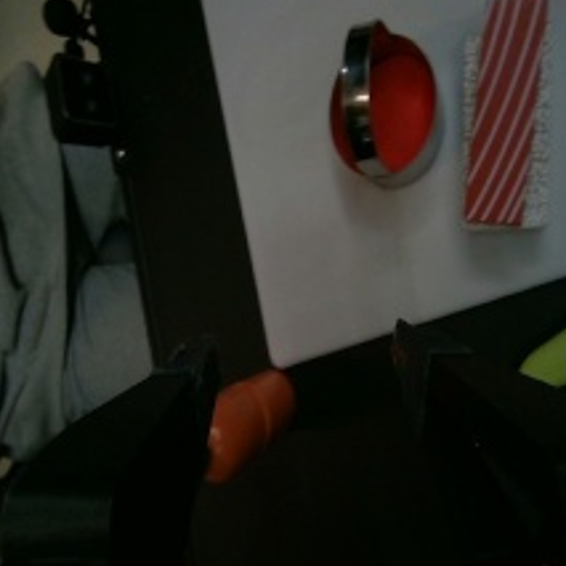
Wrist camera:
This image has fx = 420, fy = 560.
Question: farther from camera: pixel (224, 426) than pixel (277, 49)?
Answer: No

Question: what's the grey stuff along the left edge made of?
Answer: It looks like soft fabric.

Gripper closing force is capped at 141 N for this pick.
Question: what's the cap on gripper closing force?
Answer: 141 N

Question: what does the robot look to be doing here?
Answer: It seems to be reaching for the orange item between its jaws.

Question: Work out whether pixel (227, 123) or the carrot @ (253, 413) is the more distant one. Reply in plain English.
Answer: Between pixel (227, 123) and the carrot @ (253, 413), the object deeper in the scene is pixel (227, 123).

Question: In this image, which is closer: pixel (200, 317) or pixel (535, 328)? Reply in plain English.
Answer: In the depth comparison of pixel (200, 317) and pixel (535, 328), the closer one is pixel (535, 328).

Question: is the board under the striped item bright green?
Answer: No, it's white or pale grey.

Question: Pixel (317, 352) or pixel (386, 65): which one is nearer the camera? Reply in plain English.
Answer: From the camera's viewpoint, the closer of pixel (317, 352) and pixel (386, 65) is pixel (386, 65).

